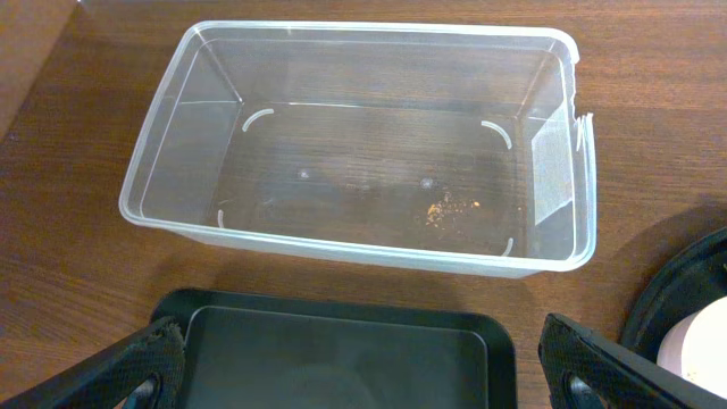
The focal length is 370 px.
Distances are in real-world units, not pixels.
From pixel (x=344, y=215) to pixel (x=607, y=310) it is 230 mm.
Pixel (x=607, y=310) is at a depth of 290 mm.
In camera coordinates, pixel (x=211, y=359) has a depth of 304 mm.
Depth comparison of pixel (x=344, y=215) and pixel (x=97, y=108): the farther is pixel (x=97, y=108).
